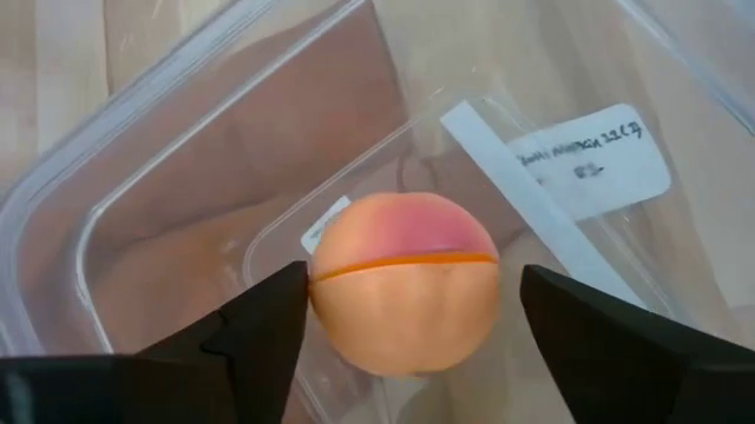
Question: side-to-side offset of the peach ball at (401, 285) from fingertips
Report lengths in mm. Roughly is fine.
Answer: 3 left

